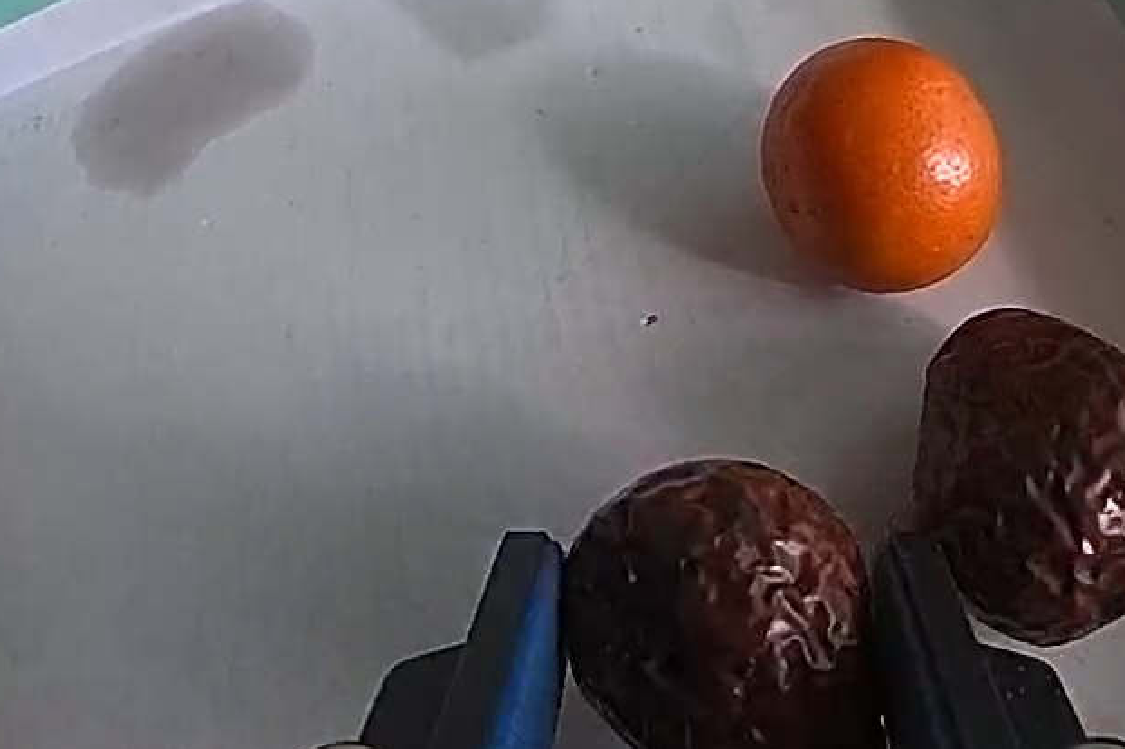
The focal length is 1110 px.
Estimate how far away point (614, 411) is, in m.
0.162
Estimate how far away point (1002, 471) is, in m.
0.118
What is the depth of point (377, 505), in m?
0.159
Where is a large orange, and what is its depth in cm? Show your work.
Pixel: (878, 142)
Edge pixels: (881, 38), (881, 292)
Span in pixels = 292 - 38 = 254 px
Real span ≈ 3.4 cm
Distance = focal length × real span / span in pixels = 1110 × 3.4 / 254 = 14.9 cm
